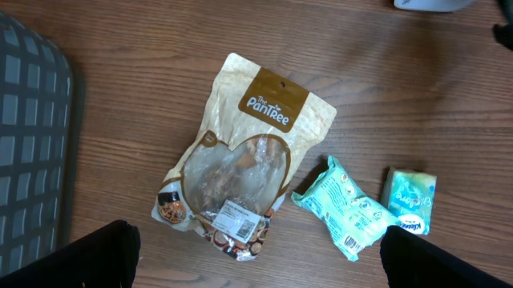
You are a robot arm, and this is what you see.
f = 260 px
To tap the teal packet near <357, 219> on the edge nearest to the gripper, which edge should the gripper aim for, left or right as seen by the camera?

left

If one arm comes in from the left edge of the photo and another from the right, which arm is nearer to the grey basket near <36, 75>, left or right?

left

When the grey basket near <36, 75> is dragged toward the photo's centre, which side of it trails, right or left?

left

